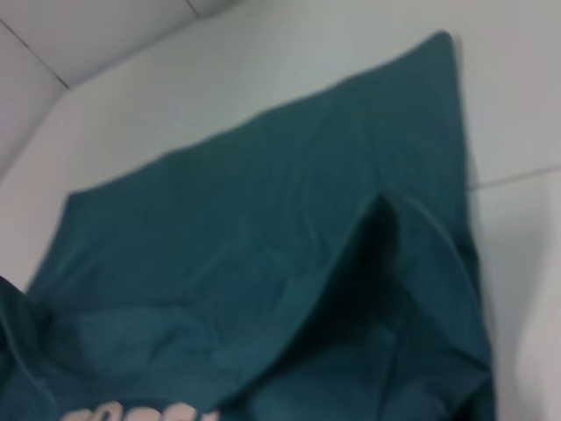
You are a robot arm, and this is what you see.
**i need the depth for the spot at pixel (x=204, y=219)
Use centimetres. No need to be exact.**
Close to 53 centimetres.

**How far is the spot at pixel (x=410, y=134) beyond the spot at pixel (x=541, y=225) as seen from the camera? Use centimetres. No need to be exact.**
That's about 12 centimetres.

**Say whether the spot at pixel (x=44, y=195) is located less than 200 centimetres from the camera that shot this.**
yes

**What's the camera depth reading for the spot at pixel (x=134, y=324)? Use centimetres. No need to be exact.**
I'd estimate 48 centimetres.

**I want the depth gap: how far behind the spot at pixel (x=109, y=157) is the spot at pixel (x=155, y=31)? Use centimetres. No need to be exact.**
Approximately 23 centimetres.

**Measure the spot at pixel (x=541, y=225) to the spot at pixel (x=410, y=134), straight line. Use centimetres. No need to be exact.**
15 centimetres

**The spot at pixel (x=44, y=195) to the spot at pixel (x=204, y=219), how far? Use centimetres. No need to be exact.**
Around 42 centimetres, point to point.

